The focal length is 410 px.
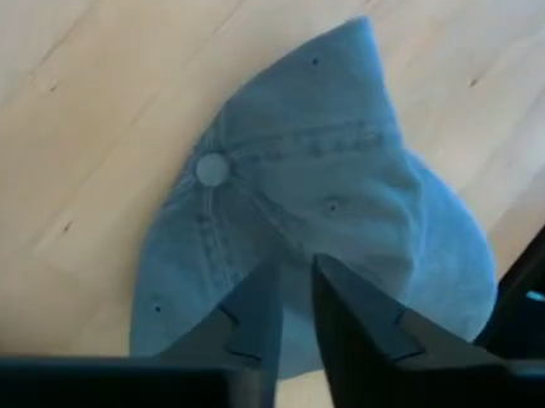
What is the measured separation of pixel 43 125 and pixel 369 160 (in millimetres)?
150

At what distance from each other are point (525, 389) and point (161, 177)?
0.645 feet

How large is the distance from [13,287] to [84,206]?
53 mm

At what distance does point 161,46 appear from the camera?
19.6 centimetres

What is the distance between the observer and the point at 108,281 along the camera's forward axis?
8.49 inches

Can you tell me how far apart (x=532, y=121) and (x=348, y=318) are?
0.312m

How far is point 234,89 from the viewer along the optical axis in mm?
218

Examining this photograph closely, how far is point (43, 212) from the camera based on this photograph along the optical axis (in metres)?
0.193

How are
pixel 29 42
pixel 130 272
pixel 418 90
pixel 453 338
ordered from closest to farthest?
pixel 453 338, pixel 29 42, pixel 130 272, pixel 418 90

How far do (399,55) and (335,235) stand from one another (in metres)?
0.132

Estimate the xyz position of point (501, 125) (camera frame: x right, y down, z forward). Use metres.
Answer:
(0.163, -0.057, 0.305)

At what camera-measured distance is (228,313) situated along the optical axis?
0.230 ft

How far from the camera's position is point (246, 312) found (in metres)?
0.072

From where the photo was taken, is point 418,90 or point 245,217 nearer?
point 245,217

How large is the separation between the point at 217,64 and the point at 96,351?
169 millimetres

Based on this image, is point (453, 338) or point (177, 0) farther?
point (177, 0)

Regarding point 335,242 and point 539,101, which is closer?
point 335,242

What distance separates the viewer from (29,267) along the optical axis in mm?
197

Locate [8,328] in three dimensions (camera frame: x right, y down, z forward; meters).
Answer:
(-0.134, 0.063, 0.200)

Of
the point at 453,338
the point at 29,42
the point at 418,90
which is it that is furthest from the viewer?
the point at 418,90

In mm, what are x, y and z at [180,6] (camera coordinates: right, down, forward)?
(-45, -96, 195)

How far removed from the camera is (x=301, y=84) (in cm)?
18.0

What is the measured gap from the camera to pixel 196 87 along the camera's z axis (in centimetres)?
20.9
